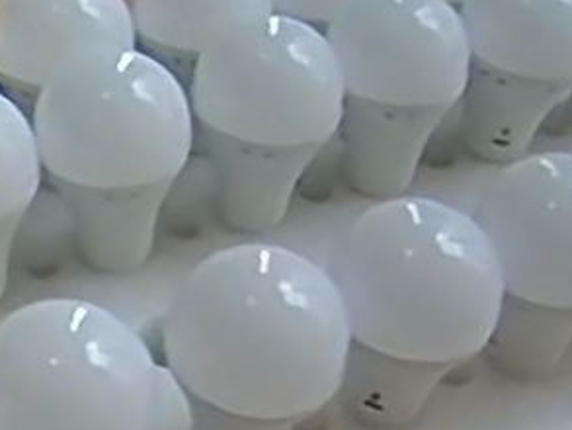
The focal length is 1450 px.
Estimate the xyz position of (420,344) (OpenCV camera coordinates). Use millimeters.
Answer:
(50, 49, 550)

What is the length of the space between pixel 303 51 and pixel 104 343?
18.9 centimetres

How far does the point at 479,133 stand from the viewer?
0.72 meters

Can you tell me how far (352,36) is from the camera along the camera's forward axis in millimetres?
661

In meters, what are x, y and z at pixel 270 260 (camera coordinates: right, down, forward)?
(-0.006, 0.017, 0.533)

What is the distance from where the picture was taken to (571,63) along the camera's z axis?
69.0 centimetres

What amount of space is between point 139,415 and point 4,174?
126 millimetres

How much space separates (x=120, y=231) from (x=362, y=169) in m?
0.13

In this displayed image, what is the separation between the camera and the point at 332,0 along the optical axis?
2.276 feet

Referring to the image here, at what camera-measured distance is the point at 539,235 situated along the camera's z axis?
1.894ft

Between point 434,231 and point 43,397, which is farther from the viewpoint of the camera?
point 434,231

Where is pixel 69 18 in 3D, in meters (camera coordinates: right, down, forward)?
(-0.097, -0.088, 0.643)

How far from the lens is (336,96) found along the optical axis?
2.112 ft

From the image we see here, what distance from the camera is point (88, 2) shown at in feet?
2.12

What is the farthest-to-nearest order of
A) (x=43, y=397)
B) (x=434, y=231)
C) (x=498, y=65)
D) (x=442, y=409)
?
(x=498, y=65) → (x=442, y=409) → (x=434, y=231) → (x=43, y=397)

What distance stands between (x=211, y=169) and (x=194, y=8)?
76mm

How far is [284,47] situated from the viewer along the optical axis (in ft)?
2.05

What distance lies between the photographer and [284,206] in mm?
682

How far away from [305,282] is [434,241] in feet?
0.18

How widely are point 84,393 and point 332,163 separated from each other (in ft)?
0.79

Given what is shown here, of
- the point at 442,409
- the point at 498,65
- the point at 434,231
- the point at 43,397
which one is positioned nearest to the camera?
the point at 43,397

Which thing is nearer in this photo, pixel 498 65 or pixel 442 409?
pixel 442 409
